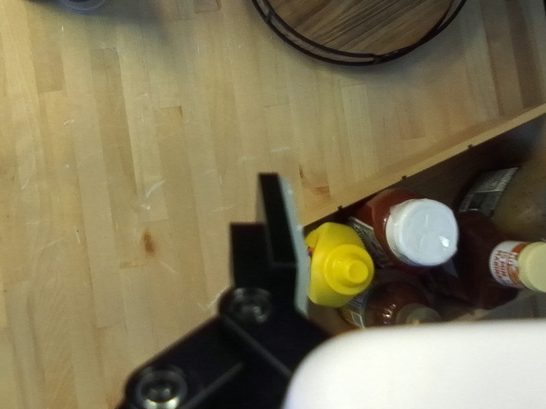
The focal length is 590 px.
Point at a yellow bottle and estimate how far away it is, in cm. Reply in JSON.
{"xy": [340, 267], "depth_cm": 45.8}
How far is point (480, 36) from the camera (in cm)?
63.9
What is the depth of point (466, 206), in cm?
57.8
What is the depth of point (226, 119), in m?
0.610
